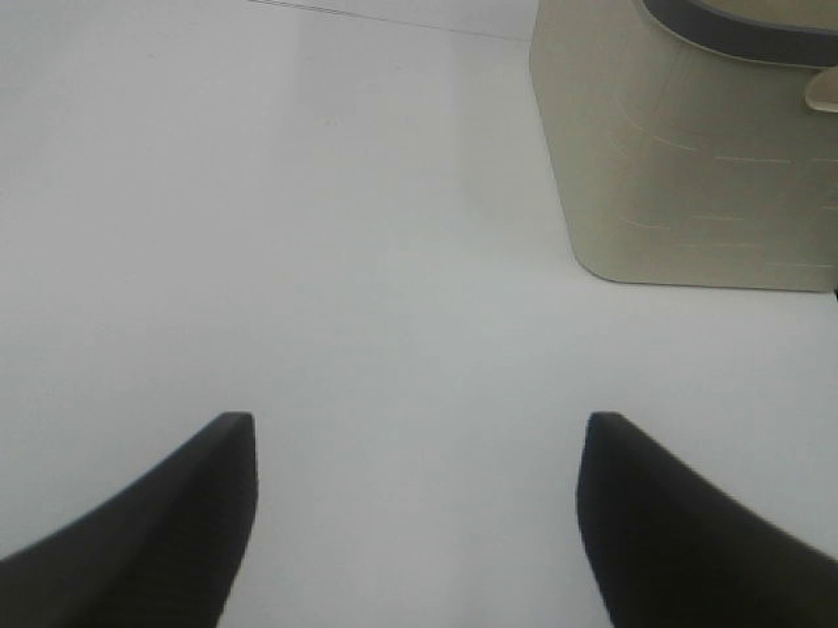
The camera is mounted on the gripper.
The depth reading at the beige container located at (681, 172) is 40.4 cm.
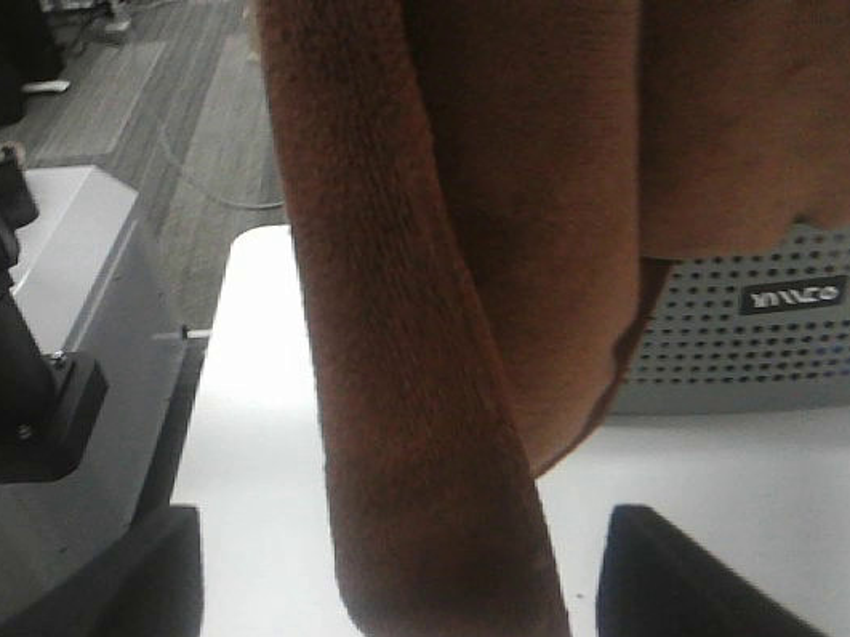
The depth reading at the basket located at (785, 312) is 45.4 cm.
